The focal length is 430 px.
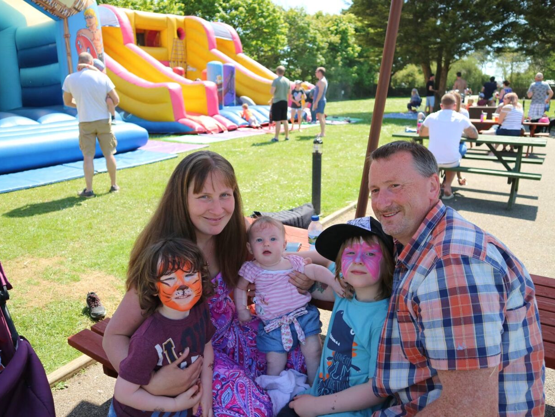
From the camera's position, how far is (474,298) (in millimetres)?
1405

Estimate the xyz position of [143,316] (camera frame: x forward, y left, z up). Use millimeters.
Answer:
(1955, 605, -485)

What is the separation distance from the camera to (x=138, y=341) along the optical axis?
182cm

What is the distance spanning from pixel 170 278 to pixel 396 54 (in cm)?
3123

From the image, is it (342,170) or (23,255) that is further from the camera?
(342,170)

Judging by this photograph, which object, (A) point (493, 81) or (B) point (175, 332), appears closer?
(B) point (175, 332)

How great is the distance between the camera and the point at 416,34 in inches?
1000

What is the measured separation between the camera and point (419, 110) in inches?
939

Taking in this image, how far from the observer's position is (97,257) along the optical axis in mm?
4988

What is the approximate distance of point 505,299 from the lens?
146 cm

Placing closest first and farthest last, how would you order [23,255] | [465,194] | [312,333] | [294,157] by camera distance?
[312,333] → [23,255] → [465,194] → [294,157]

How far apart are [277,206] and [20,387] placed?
5021 millimetres

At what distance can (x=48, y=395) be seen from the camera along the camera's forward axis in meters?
2.00

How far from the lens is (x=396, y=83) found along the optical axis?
1783 inches

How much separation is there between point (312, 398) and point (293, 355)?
0.45 meters

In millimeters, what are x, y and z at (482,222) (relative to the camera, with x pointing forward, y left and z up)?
(6667, -3166, -220)

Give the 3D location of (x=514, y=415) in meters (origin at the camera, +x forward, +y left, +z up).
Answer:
(1.58, -0.87, -0.76)

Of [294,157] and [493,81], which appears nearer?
[294,157]

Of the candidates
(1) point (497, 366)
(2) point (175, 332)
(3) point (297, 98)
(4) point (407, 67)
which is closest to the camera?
(1) point (497, 366)

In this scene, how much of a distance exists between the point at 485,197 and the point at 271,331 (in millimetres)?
6858

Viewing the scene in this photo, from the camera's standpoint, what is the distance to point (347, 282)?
84.2 inches

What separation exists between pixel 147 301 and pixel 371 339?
103 cm

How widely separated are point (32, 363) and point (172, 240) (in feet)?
3.10
